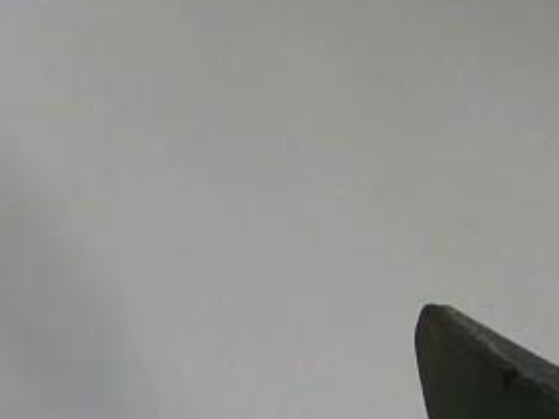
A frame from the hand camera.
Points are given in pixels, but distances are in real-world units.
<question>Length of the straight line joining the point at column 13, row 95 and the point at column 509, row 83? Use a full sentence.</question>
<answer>The Euclidean distance from the point at column 13, row 95 to the point at column 509, row 83 measures 23.0 centimeters.</answer>
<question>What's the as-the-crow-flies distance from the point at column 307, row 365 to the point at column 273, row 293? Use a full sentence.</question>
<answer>The point at column 273, row 293 lies at a distance from the point at column 307, row 365 of about 3.4 centimeters.</answer>
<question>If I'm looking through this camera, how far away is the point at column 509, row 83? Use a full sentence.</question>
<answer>From the viewpoint of this photo, the point at column 509, row 83 is 38.6 centimeters away.</answer>
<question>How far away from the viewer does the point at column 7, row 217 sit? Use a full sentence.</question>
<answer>The camera is separated from the point at column 7, row 217 by 29.7 centimeters.</answer>
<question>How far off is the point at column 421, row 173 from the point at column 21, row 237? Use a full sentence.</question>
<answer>Going straight from the point at column 21, row 237 to the point at column 421, row 173 covers 17.9 centimeters.</answer>
